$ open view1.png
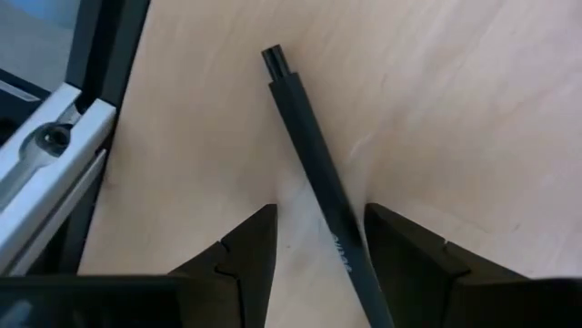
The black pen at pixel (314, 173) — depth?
About 101 mm.

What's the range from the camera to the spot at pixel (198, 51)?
I'd say 92 mm.

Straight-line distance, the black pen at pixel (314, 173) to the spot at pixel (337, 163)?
About 10 mm, straight-line.

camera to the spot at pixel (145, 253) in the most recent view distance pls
About 124 mm from the camera.

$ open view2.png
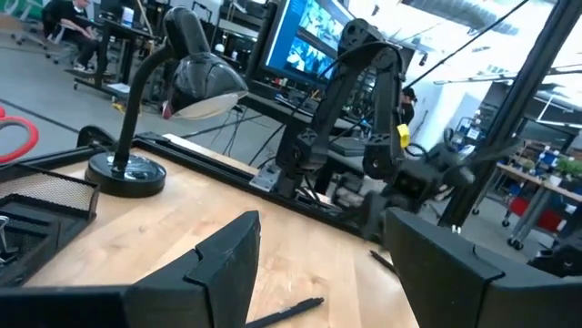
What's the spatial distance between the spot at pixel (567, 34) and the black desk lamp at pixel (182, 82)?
Straight line: 651 mm.

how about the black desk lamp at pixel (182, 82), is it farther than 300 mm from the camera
Yes.

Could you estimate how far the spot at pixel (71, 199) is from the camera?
Approximately 393 mm.

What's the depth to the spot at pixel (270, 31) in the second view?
I'd estimate 1191 mm.

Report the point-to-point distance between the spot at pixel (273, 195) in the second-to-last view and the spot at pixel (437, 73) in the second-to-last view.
Best guess: 69 mm.

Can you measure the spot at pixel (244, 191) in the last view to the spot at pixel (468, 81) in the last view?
About 4871 mm, straight-line.

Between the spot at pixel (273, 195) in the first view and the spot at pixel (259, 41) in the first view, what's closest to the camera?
The nearer one is the spot at pixel (259, 41) in the first view.

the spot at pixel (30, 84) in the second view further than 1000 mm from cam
Yes.

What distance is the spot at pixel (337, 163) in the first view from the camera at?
The camera is 105 mm from the spot at pixel (337, 163) in the first view.

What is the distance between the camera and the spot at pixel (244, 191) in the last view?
It's roughly 669 mm from the lens.

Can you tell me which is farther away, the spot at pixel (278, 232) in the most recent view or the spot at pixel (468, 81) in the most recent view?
The spot at pixel (468, 81) in the most recent view is the more distant one.

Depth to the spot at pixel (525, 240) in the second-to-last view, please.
I'd estimate 115 mm.

